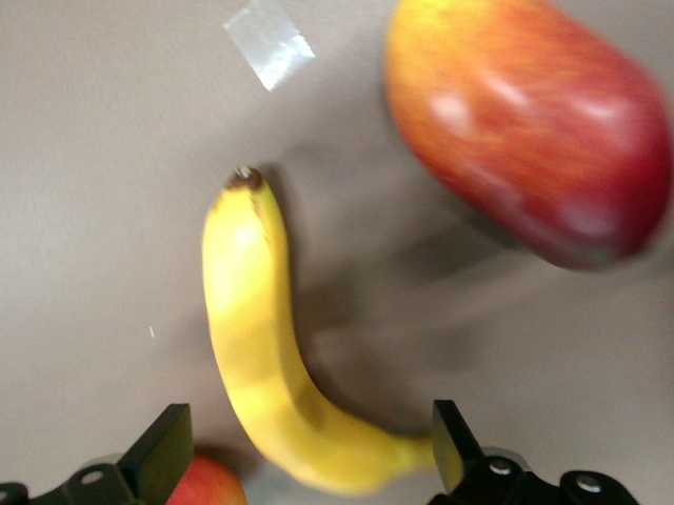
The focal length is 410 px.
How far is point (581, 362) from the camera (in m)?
0.206
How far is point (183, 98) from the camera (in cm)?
17.0
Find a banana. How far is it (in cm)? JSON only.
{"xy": [262, 347], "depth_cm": 17.9}
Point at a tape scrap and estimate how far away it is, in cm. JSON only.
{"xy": [269, 39], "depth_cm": 15.8}
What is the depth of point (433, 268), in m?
0.193
